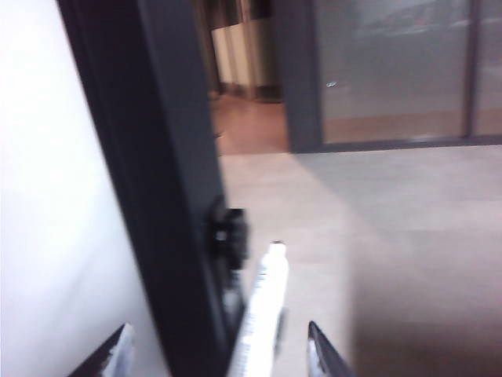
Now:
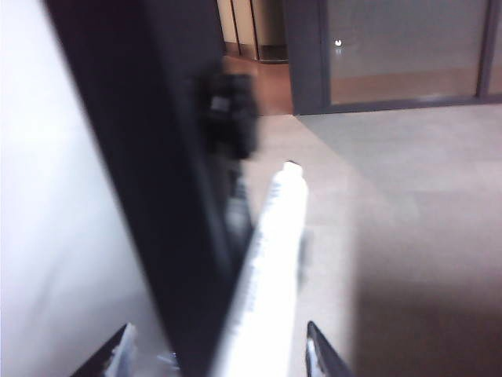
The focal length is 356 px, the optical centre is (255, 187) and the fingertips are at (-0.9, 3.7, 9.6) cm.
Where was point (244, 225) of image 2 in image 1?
[237, 302]
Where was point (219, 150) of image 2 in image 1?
[220, 258]
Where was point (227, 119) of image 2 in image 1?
[227, 245]
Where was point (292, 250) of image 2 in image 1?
[271, 330]
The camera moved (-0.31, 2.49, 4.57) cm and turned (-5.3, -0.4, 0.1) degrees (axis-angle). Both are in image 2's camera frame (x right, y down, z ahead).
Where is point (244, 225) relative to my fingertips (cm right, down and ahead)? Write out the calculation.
In image 1: (237, 302)
Lens distortion: small
Without the rotation = (237, 302) rotated by (5.3, 0.4, -0.1) degrees = (240, 267)
Shift in y = 267 - 225 = 42 px
Pixels from centre = 267 - 187 = 80 px
Depth = (focal length * move down - pixels from centre * move ahead) / shift = (356 * 2.49 - 80 * 4.57) / 42 = (886.44 - 365.6) / 42 = 520.84 / 42 = 12.4 cm
Right of the camera = (x - centre x) * depth / focal length = (244 - 255) * 12.4 / 356 = -0.4 cm
Down from the camera = (y - centre y) * depth / focal length = (225 - 187) * 12.4 / 356 = 1.3 cm
Offset = (right, down, depth) - fingertips = (-0.4, 1.3, 12.4) - (-0.9, 3.7, 9.6) = (0.5, -2.4, 2.8) cm
Between the fingers? no
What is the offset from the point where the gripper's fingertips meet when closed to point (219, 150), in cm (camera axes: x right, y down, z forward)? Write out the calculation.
In image 1: (220, 258)
Lens distortion: small
Without the rotation = (220, 258) rotated by (5.3, 0.4, -0.1) degrees = (223, 224)
Shift in y = 224 - 150 = 74 px
Pixels from centre = 224 - 187 = 37 px
Depth = (focal length * move down - pixels from centre * move ahead) / shift = (356 * 2.49 - 37 * 4.57) / 74 = (886.44 - 169.09) / 74 = 717.35 / 74 = 9.7 cm
Right of the camera = (x - centre x) * depth / focal length = (219 - 255) * 9.7 / 356 = -1.0 cm
Down from the camera = (y - centre y) * depth / focal length = (150 - 187) * 9.7 / 356 = -1.0 cm
Offset = (right, down, depth) - fingertips = (-1.0, -1.0, 9.7) - (-0.9, 3.7, 9.6) = (-0.1, -4.7, 0.1) cm
Between the fingers? no
